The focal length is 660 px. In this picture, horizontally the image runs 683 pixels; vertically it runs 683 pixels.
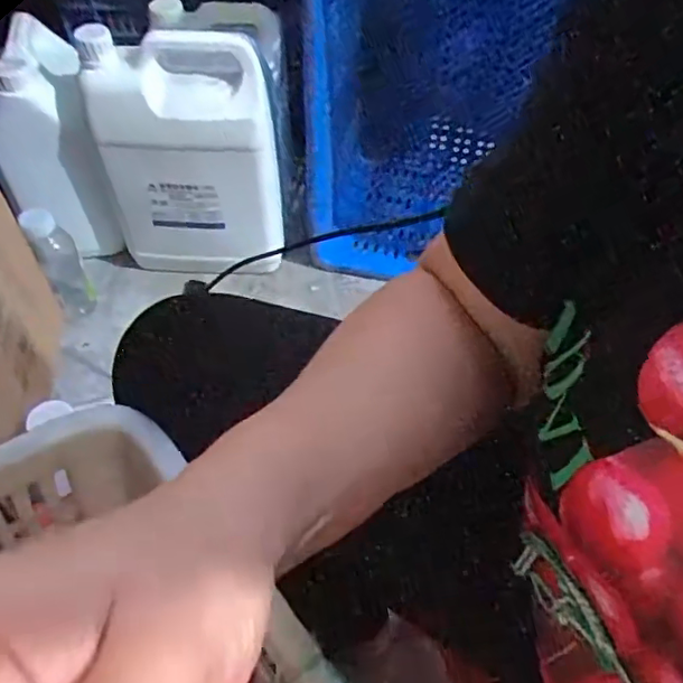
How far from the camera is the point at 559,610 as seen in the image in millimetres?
212

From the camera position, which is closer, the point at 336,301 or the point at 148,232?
the point at 148,232

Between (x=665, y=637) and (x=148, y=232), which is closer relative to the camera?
(x=665, y=637)

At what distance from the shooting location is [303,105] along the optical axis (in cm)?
105.9

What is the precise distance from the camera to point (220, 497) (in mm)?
177

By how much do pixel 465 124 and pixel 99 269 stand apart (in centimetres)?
65.9

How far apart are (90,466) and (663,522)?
347 mm

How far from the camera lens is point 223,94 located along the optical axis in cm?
82.6

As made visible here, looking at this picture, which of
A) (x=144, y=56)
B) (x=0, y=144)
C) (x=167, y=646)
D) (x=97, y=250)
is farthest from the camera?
(x=97, y=250)

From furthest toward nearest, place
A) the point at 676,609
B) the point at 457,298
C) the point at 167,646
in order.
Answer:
the point at 457,298 → the point at 676,609 → the point at 167,646

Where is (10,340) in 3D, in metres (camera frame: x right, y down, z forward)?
(-0.321, -0.001, 0.637)

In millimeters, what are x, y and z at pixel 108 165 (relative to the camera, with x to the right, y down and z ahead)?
(-318, -240, 894)

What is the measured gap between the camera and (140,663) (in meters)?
0.112

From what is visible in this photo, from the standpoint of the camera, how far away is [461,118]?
1.099 metres

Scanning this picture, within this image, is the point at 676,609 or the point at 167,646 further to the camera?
the point at 676,609

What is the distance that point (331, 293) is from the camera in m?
1.082

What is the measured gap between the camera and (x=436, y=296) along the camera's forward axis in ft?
0.969

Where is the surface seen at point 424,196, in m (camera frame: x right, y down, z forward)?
(0.149, -0.258, 1.168)

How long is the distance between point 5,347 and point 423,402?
0.522m

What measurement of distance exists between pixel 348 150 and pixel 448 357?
3.066ft

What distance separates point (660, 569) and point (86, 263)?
3.435ft

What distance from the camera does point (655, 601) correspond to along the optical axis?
0.173 meters
